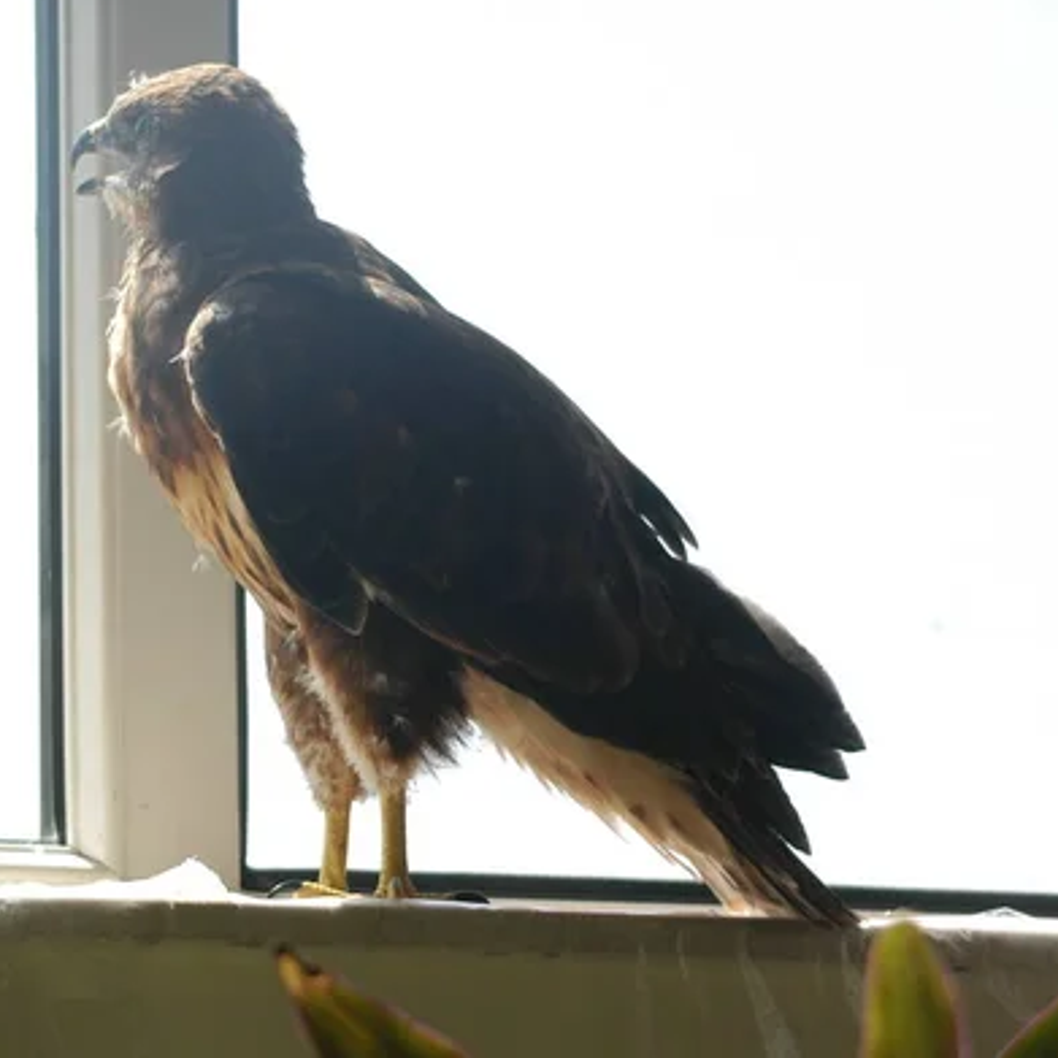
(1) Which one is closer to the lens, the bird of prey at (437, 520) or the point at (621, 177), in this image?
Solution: bird of prey at (437, 520)
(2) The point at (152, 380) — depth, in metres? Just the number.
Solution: 1.521
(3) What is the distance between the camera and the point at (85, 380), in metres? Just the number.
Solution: 1.656
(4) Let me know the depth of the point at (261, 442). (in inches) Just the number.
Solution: 56.5
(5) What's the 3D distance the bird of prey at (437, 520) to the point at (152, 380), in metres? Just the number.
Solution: 0.173
